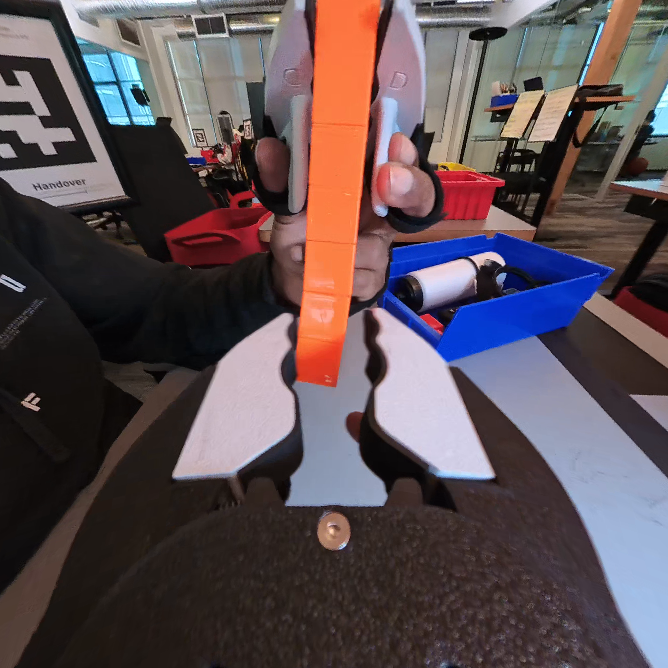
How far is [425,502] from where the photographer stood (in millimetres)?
66

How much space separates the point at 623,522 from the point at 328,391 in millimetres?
294

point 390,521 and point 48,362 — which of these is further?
point 48,362

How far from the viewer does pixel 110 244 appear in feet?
1.136

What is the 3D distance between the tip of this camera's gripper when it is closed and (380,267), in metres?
0.072

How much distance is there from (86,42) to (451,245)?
7.173 m

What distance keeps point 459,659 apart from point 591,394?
44.0cm

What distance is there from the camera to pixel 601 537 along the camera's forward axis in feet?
0.749

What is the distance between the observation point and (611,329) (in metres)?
0.461

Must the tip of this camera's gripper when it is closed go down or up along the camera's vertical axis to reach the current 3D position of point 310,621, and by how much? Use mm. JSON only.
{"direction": "down", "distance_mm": 50}

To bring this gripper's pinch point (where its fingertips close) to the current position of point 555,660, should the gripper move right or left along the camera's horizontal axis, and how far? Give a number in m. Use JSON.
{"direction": "right", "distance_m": 0.030}

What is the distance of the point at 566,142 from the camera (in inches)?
98.21

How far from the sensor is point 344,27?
0.299ft

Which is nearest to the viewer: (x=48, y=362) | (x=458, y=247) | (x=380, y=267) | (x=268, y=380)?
(x=268, y=380)

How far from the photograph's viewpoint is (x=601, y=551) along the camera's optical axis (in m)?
0.221

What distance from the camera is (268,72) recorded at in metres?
0.107

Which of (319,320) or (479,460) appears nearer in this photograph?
(479,460)

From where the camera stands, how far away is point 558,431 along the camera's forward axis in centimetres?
30.9

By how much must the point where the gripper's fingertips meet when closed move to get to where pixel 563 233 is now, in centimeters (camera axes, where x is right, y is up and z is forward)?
(265.5, 115.6, 309.8)

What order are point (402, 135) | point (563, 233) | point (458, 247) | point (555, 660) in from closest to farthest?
1. point (555, 660)
2. point (402, 135)
3. point (458, 247)
4. point (563, 233)

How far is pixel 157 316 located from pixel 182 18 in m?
7.492

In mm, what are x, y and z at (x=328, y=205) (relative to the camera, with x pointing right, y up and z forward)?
(-2, 50, 109)

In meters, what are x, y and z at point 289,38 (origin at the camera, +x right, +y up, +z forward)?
(-0.015, 0.098, 0.093)

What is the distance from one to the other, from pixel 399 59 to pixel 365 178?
7.1 cm

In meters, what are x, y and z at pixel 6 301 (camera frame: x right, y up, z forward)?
(-0.308, 0.031, 0.264)

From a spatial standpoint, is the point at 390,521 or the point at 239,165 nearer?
the point at 390,521

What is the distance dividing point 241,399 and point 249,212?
1.182m
